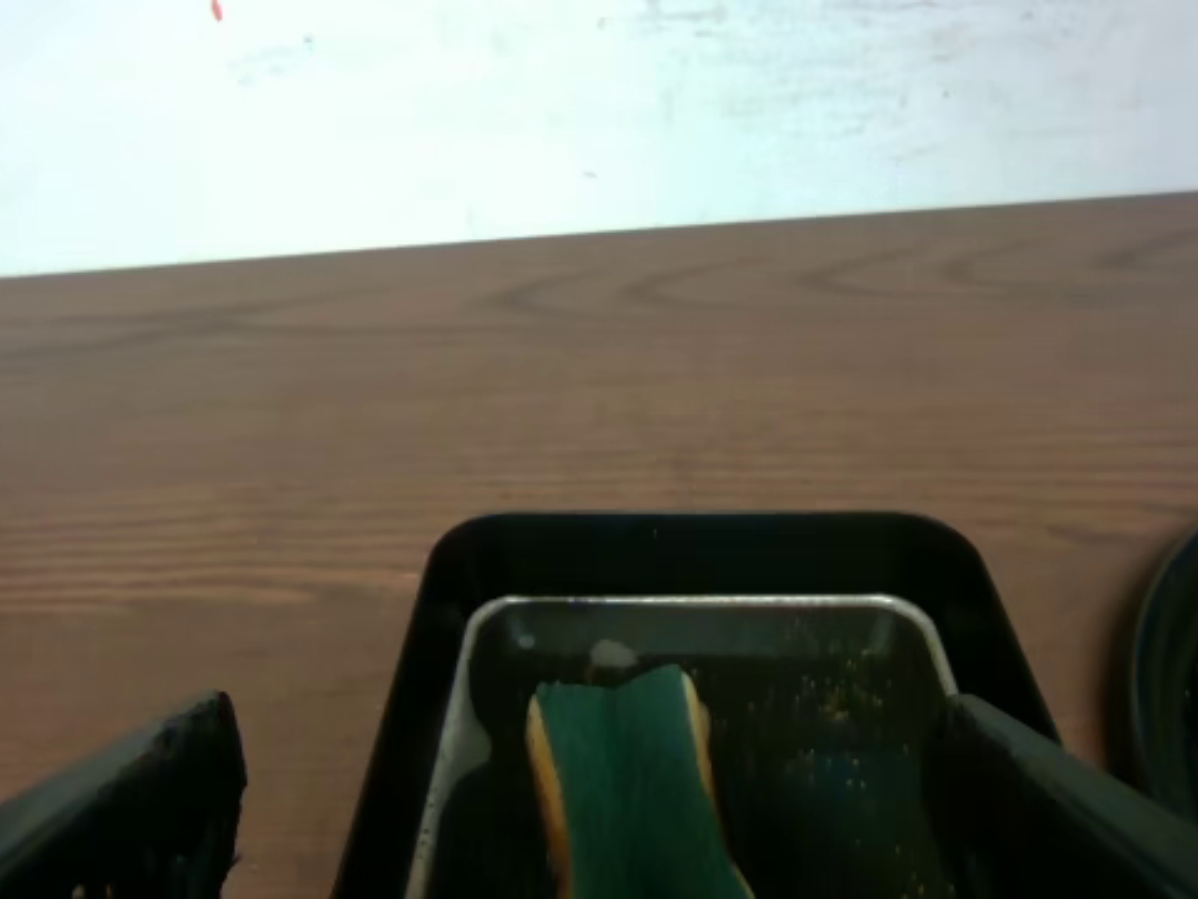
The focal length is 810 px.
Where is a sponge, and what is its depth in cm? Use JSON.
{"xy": [592, 825], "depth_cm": 21.6}
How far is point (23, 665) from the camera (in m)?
0.309
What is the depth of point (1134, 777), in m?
0.237
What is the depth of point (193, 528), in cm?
36.6
